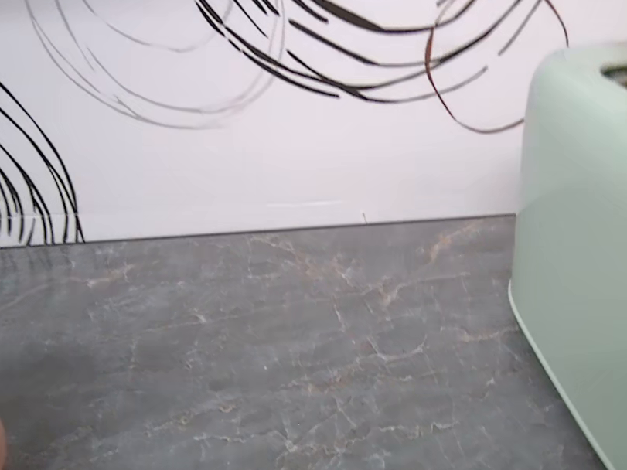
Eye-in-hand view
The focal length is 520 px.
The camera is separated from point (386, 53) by 45.7cm.
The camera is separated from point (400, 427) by 28.7cm.
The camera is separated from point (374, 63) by 46.3cm.
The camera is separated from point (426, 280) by 40.1cm.
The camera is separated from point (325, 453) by 28.6cm.
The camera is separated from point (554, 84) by 24.0cm.
